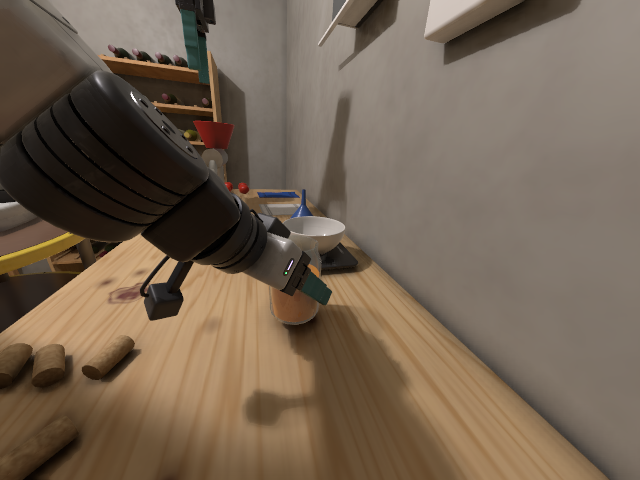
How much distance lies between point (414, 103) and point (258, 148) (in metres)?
1.682

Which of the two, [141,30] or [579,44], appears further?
[141,30]

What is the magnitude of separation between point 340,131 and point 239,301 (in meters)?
0.628

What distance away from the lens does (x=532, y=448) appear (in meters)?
0.215

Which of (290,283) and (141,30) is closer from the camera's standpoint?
(290,283)

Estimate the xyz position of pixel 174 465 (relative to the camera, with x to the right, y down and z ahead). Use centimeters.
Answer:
(-12.0, 18.7, 18.9)

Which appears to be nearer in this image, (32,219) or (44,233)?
(44,233)

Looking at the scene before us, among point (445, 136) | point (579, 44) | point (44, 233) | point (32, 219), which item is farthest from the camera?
point (32, 219)

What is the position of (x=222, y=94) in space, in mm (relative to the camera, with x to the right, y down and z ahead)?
(-717, -1070, 1675)

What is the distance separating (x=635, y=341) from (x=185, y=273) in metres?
0.376

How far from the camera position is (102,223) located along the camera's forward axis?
12.6 cm

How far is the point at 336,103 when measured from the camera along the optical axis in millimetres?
781

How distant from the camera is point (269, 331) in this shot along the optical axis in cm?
33.3

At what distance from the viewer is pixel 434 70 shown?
0.366 metres

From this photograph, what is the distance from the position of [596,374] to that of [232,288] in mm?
470

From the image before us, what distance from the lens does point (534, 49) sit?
0.238 meters

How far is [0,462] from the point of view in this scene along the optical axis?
16.8 cm

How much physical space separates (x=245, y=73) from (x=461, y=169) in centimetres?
189.8

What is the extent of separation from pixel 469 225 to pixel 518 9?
0.243m

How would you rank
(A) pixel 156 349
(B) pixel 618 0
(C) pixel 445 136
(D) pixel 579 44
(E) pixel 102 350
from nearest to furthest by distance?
(B) pixel 618 0 < (D) pixel 579 44 < (E) pixel 102 350 < (A) pixel 156 349 < (C) pixel 445 136

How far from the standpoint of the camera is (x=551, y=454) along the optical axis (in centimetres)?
21.1

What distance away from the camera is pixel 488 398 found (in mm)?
258

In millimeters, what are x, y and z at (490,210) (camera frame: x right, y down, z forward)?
(217, -38, 290)
